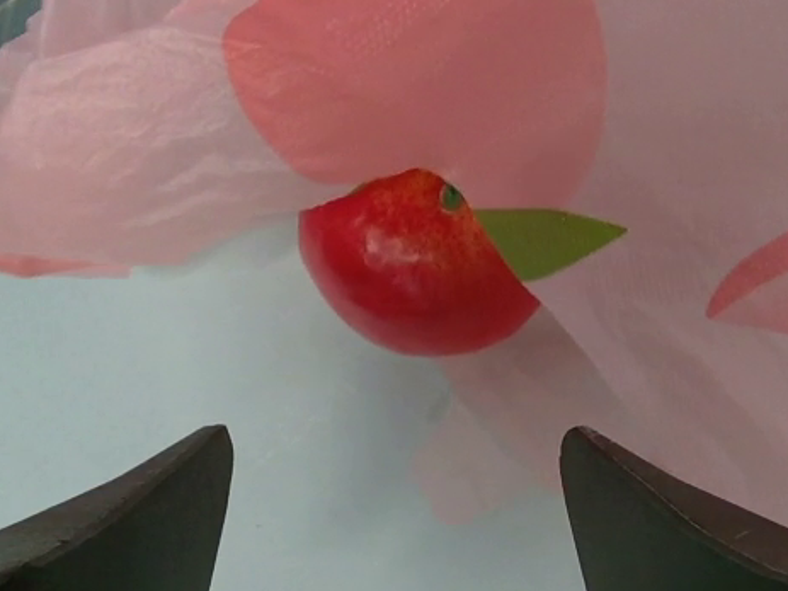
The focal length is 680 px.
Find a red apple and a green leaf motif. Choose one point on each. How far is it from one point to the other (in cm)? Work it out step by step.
Red apple: at (400, 258), depth ≈ 16.4 cm
Green leaf motif: at (540, 242), depth ≈ 14.8 cm
Offset in the image plane ≈ 3.0 cm
Depth offset = 16.4 − 14.8 = 1.6 cm
Straight-line distance = √(offset in the image plane² + depth offset²) = √(3.0² + 1.6²) = 3.4 cm
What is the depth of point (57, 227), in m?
0.15
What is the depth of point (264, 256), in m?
0.24
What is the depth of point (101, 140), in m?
0.13
